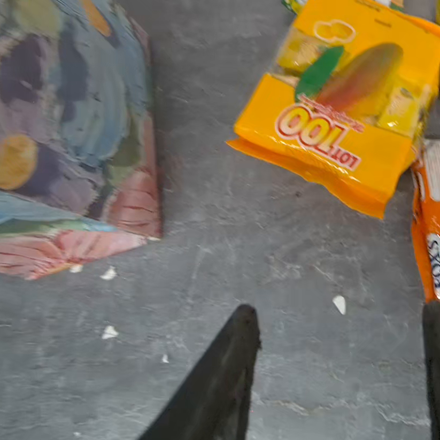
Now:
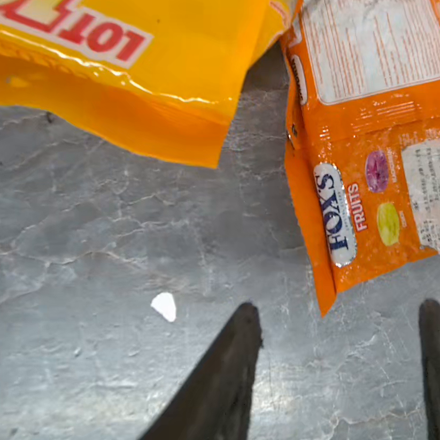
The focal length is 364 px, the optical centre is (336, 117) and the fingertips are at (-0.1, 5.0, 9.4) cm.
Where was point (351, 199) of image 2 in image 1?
out of view
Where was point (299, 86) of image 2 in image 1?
[420, 189]
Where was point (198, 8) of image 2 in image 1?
[379, 148]
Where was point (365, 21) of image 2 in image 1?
out of view
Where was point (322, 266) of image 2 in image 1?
[429, 297]
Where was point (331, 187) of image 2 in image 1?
[436, 248]
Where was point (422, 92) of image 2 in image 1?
out of view
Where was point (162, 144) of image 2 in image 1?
[360, 205]
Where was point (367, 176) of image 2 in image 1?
out of view
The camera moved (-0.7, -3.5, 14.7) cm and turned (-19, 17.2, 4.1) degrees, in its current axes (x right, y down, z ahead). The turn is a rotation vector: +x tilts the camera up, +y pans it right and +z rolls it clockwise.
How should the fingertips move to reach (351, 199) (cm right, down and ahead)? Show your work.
Match in image 1: out of view, so can't triangulate
Estimated depth ≈ 16.3 cm
Right of the camera ≈ 0.7 cm
Down from the camera ≈ 3.4 cm
Offset = (right, down, depth) - fingertips = (0.7, 3.4, 16.3) - (-0.1, 5.0, 9.4) = (0.8, -1.6, 6.9) cm
Is that point where the fingertips would close? no
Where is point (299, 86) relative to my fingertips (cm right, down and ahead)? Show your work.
Match in image 1: (420, 189)
Lens distortion: small, but non-square pixels can throw off triangulation
Estimated depth ≈ 16.6 cm
Right of the camera = (x - centre x) · depth / focal length = (299 - 336) · 16.6 / 364 = -1.7 cm
Down from the camera = (y - centre y) · depth / focal length = (86 - 117) · 16.6 / 364 = -1.4 cm
Offset = (right, down, depth) - fingertips = (-1.7, -1.4, 16.6) - (-0.1, 5.0, 9.4) = (-1.6, -6.4, 7.2) cm
Is that point where the fingertips would close? no
